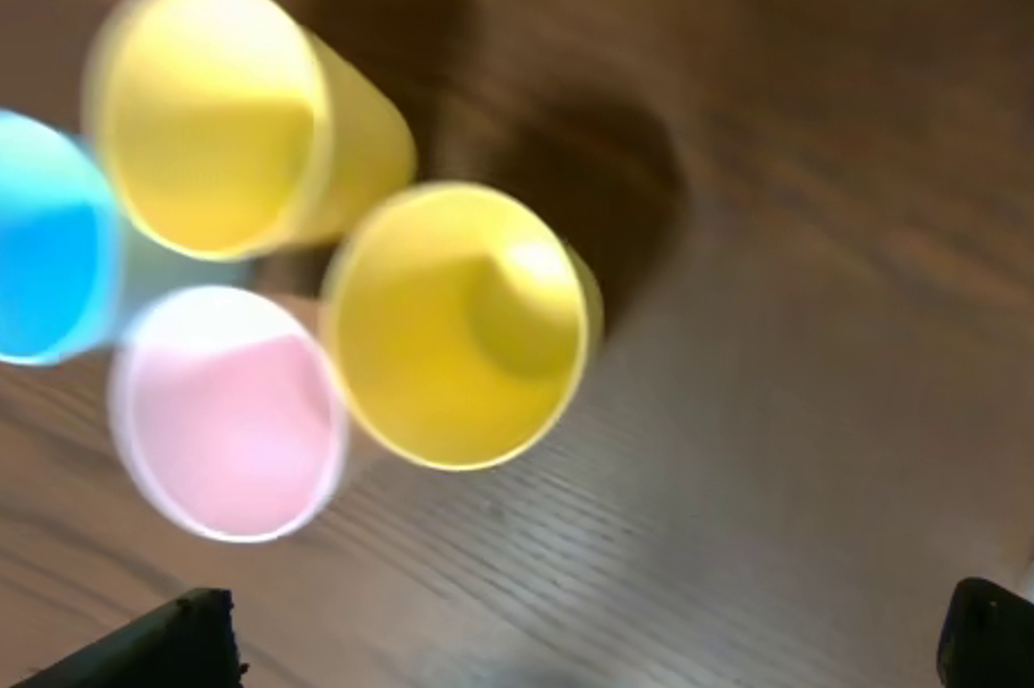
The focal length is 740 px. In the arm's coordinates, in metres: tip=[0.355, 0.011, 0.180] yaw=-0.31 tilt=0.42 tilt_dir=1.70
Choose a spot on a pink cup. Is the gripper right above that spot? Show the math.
Pink cup: at (228, 407)
Where the gripper would land: (662, 417)
Error right in the picture ≈ -0.148 m
Error up in the picture ≈ 0.004 m
Picture right, in the arm's axes = (cos(yaw), sin(yaw)) = (cos(-0.31), sin(-0.31)) = (0.952, -0.305)
Picture up, in the arm's axes = (-sin(yaw), cos(yaw)) = (0.305, 0.952)
Move = error right · picture right + error up · picture up = -0.148 · (0.952, -0.305) + 0.004 · (0.305, 0.952) = (-0.140, 0.049) m
Target = tip + move = (0.355, 0.011) + (-0.140, 0.049) = (0.215, 0.060) m
Length of the move = √((-0.140)² + 0.049²) = 0.148 m
Lined up (within 0.02 m)? 0.148 ≥ 0.02, so no
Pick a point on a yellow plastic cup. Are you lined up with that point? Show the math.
Yellow plastic cup: at (253, 141)
Where the gripper would land: (662, 417)
Error right in the picture ≈ -0.136 m
Error up in the picture ≈ 0.095 m
Picture right, in the arm's axes = (cos(yaw), sin(yaw)) = (cos(-0.31), sin(-0.31)) = (0.952, -0.305)
Picture up, in the arm's axes = (-sin(yaw), cos(yaw)) = (0.305, 0.952)
Move = error right · picture right + error up · picture up = -0.136 · (0.952, -0.305) + 0.095 · (0.305, 0.952) = (-0.100, 0.132) m
Target = tip + move = (0.355, 0.011) + (-0.100, 0.132) = (0.255, 0.143) m
Length of the move = √((-0.100)² + 0.132²) = 0.166 m
Lined up (within 0.02 m)? 0.166 ≥ 0.02, so no
